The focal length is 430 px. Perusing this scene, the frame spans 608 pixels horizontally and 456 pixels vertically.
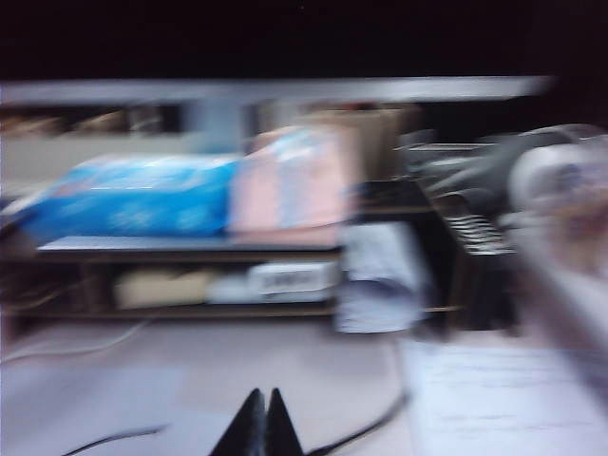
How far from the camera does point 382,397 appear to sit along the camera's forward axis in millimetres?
402

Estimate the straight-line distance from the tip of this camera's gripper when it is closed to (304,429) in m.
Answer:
0.307

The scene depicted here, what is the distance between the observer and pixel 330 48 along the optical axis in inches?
16.31

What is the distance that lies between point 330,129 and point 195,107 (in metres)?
0.176

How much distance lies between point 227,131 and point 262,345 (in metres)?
0.259

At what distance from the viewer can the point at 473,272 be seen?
1.496 feet

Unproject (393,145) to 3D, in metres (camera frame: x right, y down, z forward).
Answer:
(0.117, -0.112, 0.599)

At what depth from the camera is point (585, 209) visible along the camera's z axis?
18.06 inches

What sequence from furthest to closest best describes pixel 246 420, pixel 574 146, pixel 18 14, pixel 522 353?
pixel 574 146, pixel 522 353, pixel 18 14, pixel 246 420

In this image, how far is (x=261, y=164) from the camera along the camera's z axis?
1.412ft

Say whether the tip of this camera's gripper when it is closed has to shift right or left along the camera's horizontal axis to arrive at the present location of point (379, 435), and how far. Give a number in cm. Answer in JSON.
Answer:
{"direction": "right", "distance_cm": 6.8}

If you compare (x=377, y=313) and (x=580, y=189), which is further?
(x=580, y=189)

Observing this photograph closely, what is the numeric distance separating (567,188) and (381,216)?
0.208 metres

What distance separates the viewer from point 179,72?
1.386 feet

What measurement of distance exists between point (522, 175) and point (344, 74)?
267 mm

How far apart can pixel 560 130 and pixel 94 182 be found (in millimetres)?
604

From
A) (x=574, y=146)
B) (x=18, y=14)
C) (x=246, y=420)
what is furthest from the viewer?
(x=574, y=146)

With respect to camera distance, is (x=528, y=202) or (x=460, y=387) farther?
(x=528, y=202)

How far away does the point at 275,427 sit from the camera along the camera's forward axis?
0.267 ft

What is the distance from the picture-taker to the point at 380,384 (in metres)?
0.417

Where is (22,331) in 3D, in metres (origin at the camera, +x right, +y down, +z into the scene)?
(-0.323, 0.118, 0.488)

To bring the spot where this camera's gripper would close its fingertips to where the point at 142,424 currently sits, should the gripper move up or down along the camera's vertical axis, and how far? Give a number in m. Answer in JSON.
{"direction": "down", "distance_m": 0.134}

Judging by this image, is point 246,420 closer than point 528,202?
Yes

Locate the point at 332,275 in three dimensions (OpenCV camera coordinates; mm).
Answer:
(24, 49, 440)

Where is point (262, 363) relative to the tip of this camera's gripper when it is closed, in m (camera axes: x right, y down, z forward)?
(-0.039, 0.103, 0.347)

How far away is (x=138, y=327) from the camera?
1.624 feet

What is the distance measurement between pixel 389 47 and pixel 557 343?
358 millimetres
